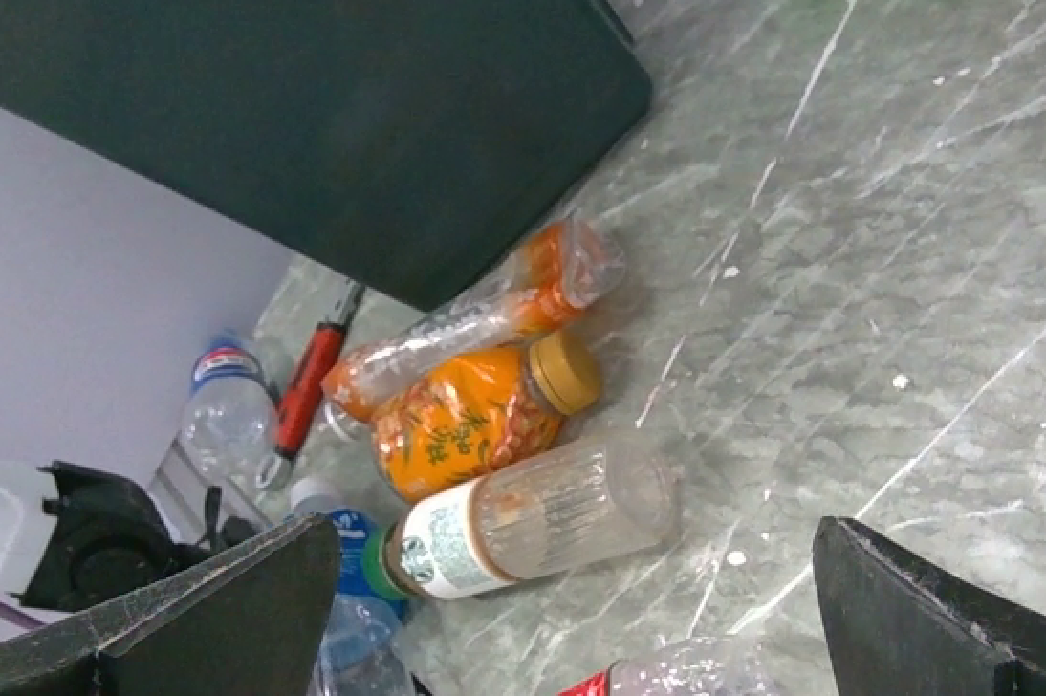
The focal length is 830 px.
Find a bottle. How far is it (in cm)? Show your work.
Pixel: (477, 417)
Edges: (376, 452), (597, 366)
Span in pixels = sqrt((597 - 376)^2 + (452 - 366)^2) = 237 px
Real span ≈ 12.0 cm
Distance from the camera = focal length * real span / span in pixels = 830 * 12.0 / 237 = 42.0 cm
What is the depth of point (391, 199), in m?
0.470
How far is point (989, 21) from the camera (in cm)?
35.6
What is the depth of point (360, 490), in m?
0.541
